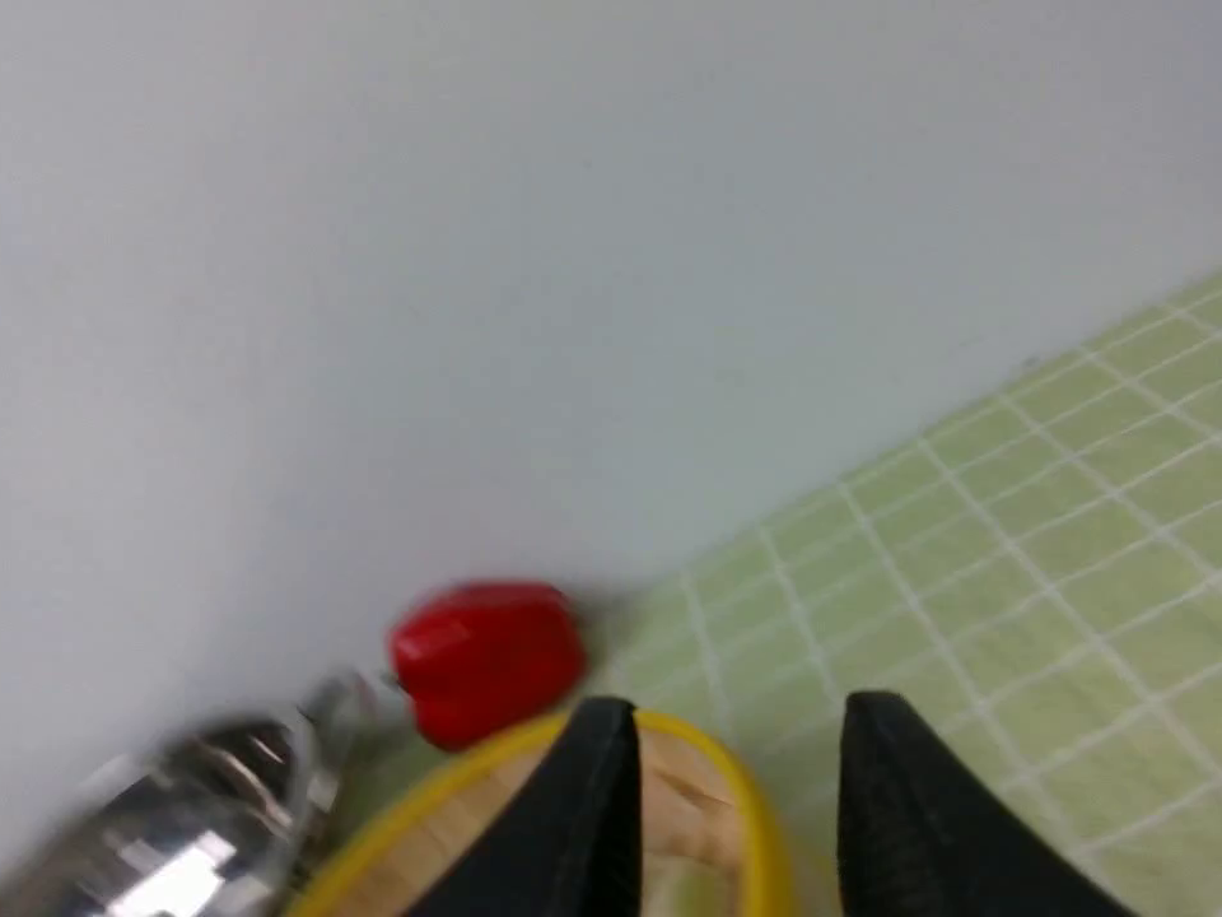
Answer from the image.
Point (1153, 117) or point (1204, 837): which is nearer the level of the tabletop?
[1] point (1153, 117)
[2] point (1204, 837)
2
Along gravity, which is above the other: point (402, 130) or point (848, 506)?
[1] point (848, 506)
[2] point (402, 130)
2
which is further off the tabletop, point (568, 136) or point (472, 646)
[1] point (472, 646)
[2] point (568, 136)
2
